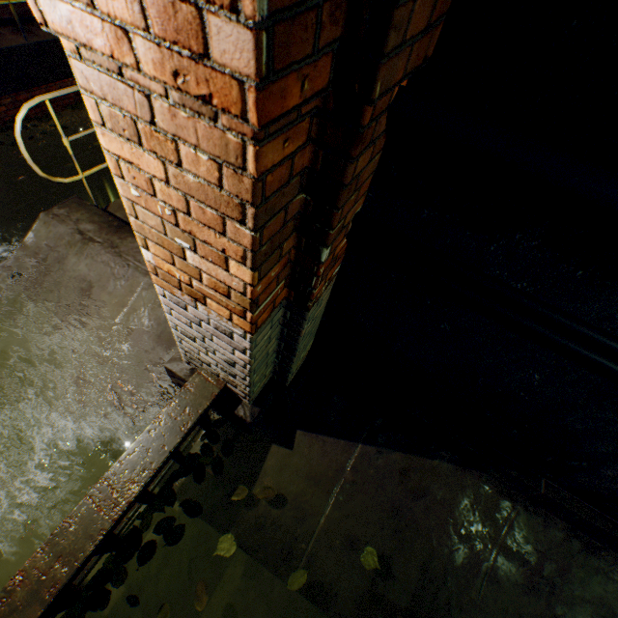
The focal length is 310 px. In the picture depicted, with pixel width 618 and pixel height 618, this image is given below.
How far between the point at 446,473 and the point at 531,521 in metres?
0.69

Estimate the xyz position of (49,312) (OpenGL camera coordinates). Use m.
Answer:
(-2.51, -0.03, -2.99)

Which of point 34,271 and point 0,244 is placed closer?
point 34,271

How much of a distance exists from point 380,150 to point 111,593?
2933 millimetres

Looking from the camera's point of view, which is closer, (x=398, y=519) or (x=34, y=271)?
(x=398, y=519)

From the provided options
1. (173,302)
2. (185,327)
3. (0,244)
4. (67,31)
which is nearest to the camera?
(67,31)

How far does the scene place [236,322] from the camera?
59.3 inches

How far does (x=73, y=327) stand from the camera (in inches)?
116

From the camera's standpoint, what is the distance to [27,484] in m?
2.37

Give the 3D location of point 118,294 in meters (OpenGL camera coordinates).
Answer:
(-1.88, 0.14, -3.04)

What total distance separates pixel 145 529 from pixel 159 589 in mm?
449

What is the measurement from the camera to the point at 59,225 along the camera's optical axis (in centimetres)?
323

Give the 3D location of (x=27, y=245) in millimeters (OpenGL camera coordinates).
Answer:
(-2941, 661, -3229)

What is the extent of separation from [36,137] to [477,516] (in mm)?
10129

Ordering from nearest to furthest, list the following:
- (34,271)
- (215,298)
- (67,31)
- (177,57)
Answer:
(177,57) → (67,31) → (215,298) → (34,271)

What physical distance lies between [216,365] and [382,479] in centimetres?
164

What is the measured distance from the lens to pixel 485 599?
2.28 meters

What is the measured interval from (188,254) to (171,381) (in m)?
1.89

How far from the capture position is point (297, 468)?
2.56 metres

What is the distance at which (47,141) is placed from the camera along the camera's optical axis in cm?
705

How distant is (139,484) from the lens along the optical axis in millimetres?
1875

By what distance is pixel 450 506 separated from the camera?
2.46 m

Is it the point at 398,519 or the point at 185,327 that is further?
the point at 398,519
